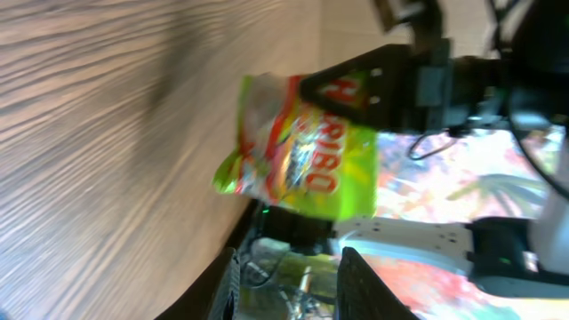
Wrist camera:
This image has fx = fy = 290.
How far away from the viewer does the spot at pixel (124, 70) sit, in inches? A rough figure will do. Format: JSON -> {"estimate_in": 9}
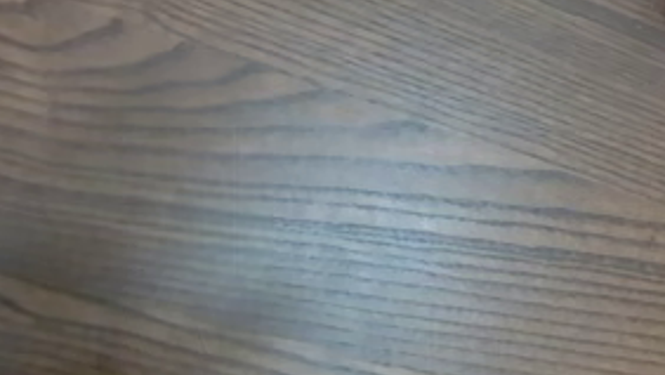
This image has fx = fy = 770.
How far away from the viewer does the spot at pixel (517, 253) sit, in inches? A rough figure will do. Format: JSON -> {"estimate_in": 15}
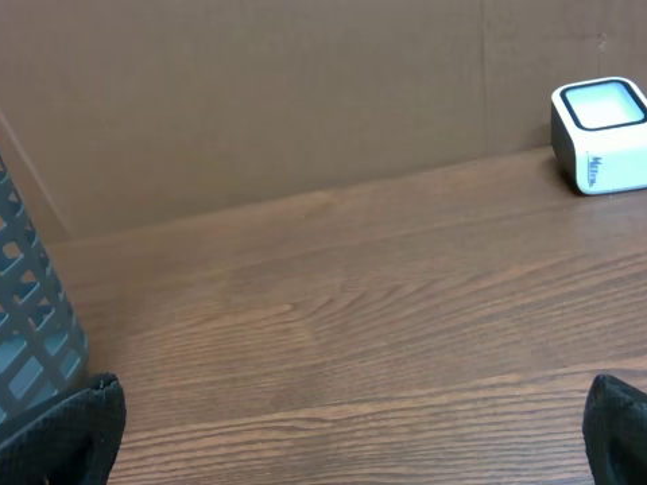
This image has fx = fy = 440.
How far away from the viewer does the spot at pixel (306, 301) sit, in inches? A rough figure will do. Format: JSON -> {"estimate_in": 16}
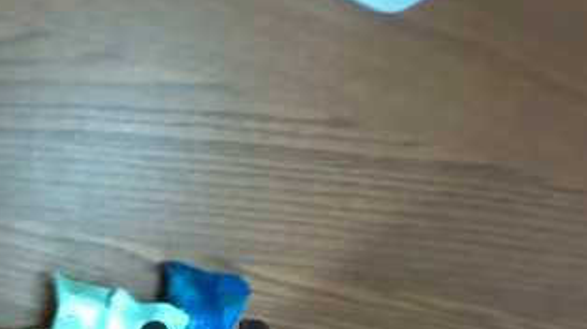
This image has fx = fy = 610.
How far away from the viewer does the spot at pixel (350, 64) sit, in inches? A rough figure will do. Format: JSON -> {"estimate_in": 19}
